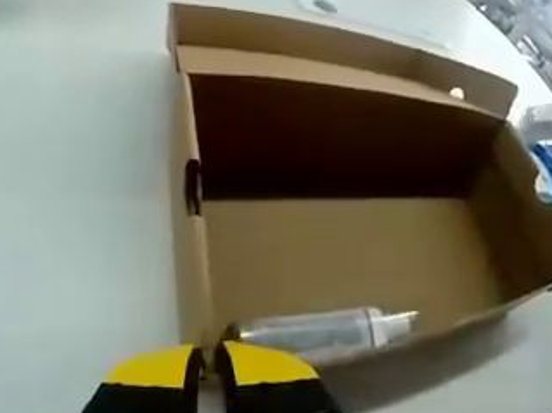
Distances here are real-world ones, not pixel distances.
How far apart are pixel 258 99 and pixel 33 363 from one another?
0.659ft

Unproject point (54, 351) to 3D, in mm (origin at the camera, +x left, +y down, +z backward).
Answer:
(119, 85, -165)

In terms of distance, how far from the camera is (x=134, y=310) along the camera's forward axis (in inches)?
7.66

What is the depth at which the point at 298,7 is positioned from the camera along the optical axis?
1.529ft

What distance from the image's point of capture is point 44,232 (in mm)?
199

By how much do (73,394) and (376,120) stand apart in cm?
25.4

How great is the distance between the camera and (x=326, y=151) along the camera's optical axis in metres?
0.257

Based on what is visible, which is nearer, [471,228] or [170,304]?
[170,304]

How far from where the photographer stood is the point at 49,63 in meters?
0.278

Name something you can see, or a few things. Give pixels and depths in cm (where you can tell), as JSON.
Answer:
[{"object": "clear tube", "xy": [324, 327]}, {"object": "open box", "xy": [338, 187], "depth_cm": 29.1}]

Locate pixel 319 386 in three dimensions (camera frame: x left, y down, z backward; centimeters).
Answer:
(-1.3, 4.7, -8.8)

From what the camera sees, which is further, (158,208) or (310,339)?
(158,208)

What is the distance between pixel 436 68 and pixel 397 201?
0.183m

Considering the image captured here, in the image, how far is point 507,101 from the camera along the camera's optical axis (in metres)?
0.290

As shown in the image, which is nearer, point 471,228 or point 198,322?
point 198,322

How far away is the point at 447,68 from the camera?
1.167 ft

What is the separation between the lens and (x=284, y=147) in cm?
24.7

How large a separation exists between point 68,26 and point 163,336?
1.101ft
